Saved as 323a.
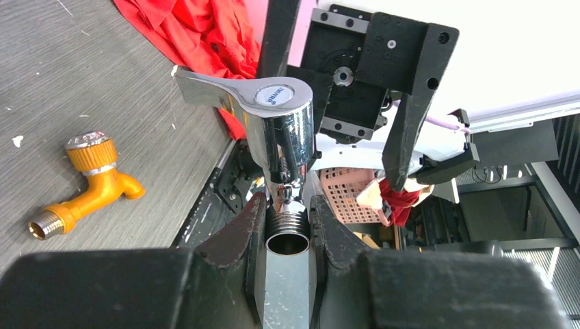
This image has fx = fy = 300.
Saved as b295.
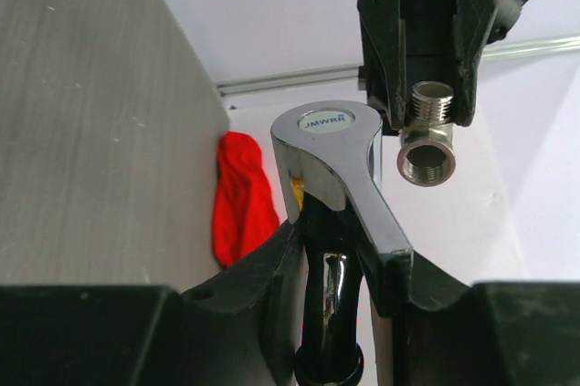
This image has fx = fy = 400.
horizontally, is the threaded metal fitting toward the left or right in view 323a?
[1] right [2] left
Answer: [2]
